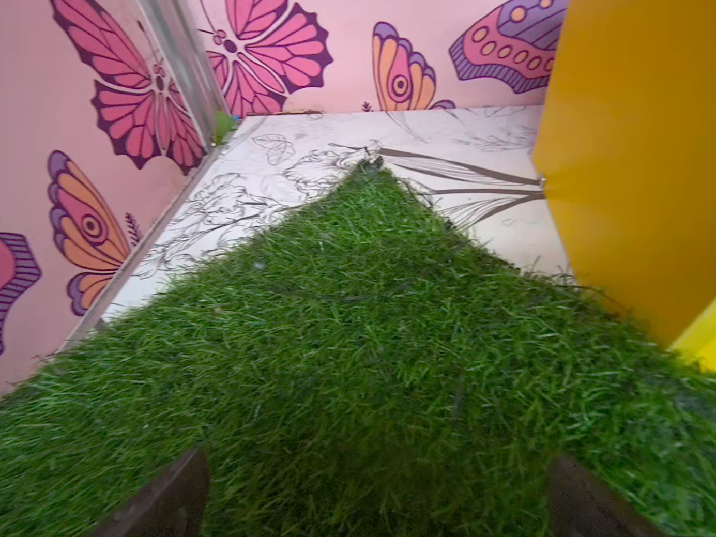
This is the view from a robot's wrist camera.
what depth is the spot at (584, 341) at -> 0.142 m
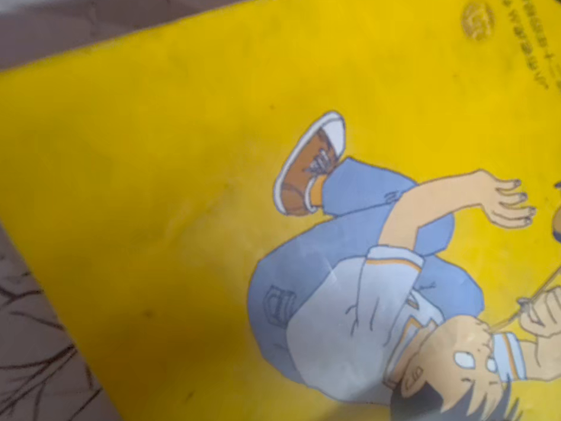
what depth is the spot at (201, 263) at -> 0.083 m
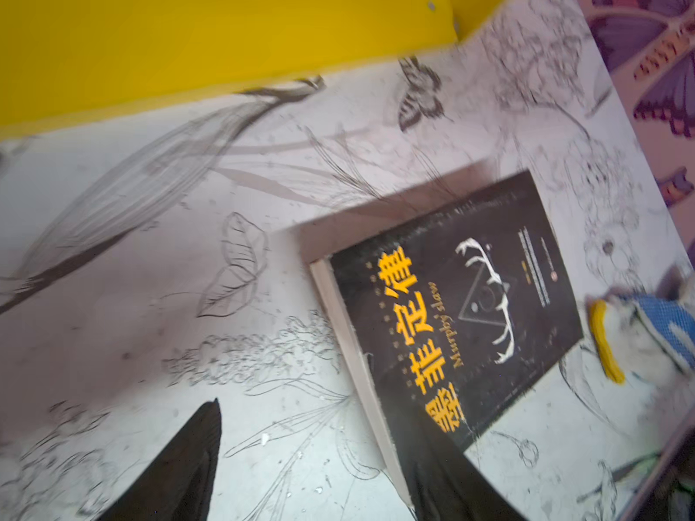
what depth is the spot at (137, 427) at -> 0.144 m
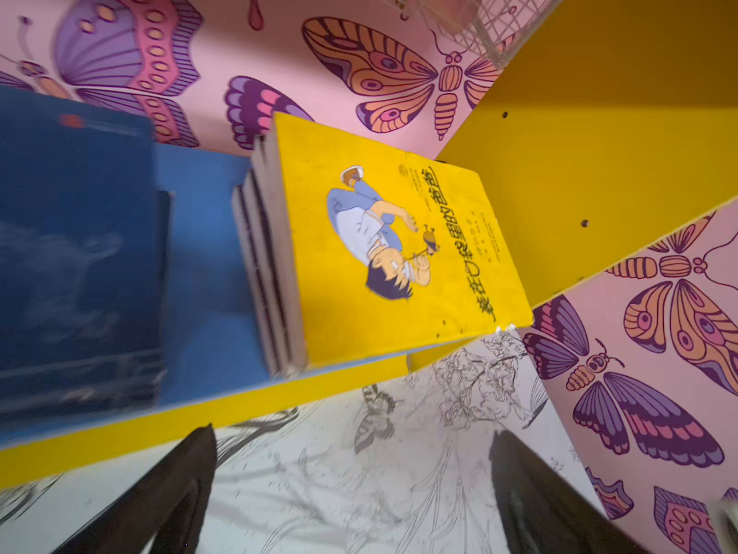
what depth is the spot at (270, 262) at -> 0.209 m
